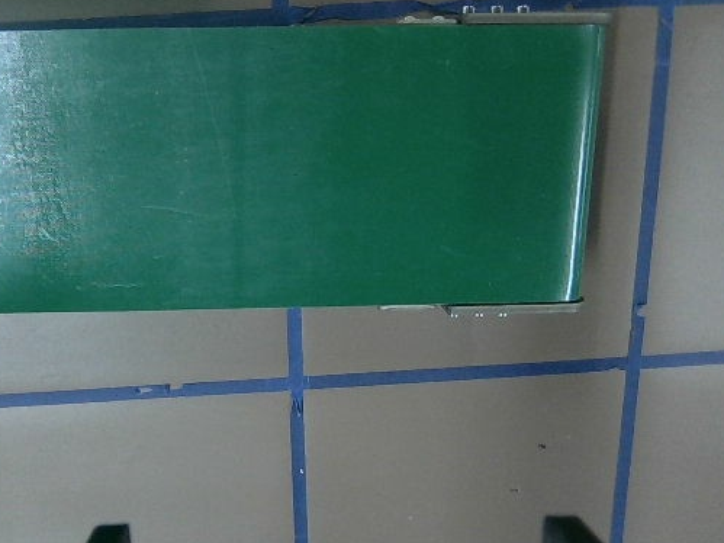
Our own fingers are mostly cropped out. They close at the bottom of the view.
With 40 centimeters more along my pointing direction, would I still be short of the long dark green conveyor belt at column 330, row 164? no
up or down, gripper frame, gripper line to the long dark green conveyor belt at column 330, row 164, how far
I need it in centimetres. 10.3 centimeters up
